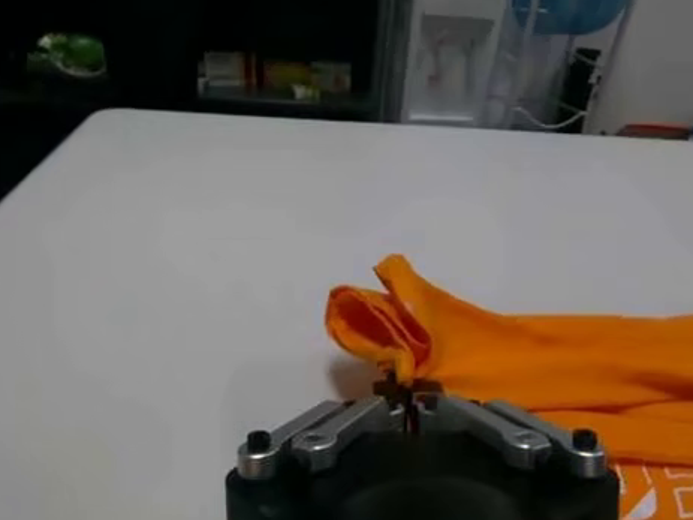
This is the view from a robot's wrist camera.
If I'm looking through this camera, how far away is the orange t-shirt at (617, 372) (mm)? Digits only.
272
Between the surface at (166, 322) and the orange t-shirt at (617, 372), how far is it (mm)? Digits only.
274
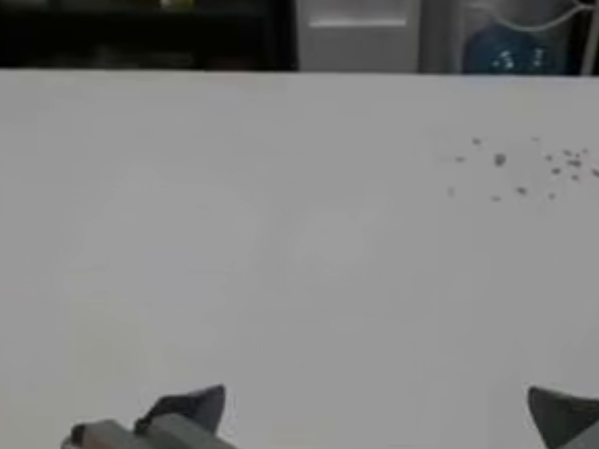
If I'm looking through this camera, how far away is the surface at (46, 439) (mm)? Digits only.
323
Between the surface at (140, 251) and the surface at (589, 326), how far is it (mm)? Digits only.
268
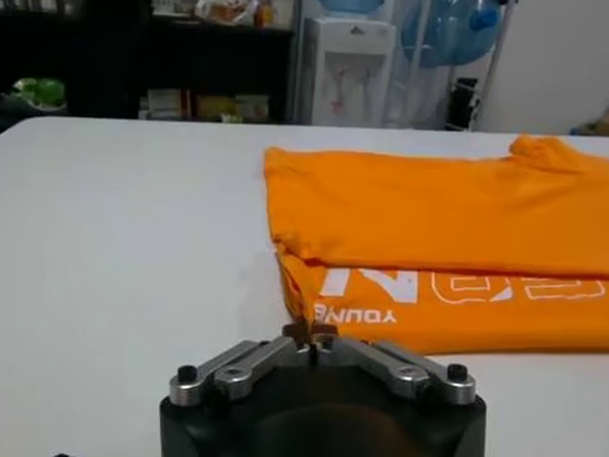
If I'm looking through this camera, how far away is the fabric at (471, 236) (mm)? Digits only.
339
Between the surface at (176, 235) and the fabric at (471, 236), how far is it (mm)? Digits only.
237
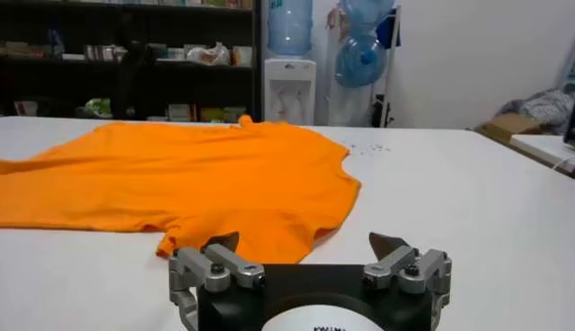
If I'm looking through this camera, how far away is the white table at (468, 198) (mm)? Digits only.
413
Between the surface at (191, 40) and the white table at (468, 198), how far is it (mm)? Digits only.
1965
